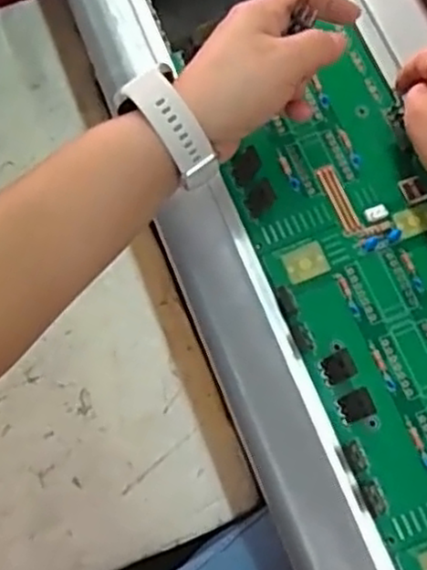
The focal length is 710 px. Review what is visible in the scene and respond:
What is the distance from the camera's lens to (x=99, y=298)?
0.653m

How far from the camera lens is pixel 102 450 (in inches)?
24.89

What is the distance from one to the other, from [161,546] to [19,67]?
481 millimetres

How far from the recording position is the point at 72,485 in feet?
2.046

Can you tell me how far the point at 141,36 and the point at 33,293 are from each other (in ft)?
0.662

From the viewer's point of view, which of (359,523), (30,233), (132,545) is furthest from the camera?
(132,545)

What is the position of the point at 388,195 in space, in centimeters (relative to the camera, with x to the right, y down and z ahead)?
(10.8, -5.6, 44.4)

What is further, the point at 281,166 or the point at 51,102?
the point at 51,102

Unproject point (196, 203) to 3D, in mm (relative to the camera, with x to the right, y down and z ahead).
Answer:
(-11, -50, 434)

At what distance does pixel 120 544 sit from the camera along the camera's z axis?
61.2cm

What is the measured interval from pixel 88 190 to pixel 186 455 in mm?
339

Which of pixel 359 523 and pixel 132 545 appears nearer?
pixel 359 523

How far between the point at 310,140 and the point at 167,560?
0.370m

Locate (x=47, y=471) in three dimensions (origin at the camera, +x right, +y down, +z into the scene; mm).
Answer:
(-145, 162, 626)

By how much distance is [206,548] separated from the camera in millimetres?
606

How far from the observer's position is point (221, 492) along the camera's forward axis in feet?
2.038

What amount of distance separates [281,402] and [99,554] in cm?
28.8

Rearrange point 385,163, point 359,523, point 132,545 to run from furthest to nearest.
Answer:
1. point 132,545
2. point 385,163
3. point 359,523

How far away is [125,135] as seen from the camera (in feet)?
1.153

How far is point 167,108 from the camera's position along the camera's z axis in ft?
1.116

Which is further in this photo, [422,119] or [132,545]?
[132,545]

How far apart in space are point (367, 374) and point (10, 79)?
49.1 centimetres

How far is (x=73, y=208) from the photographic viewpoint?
14.04 inches
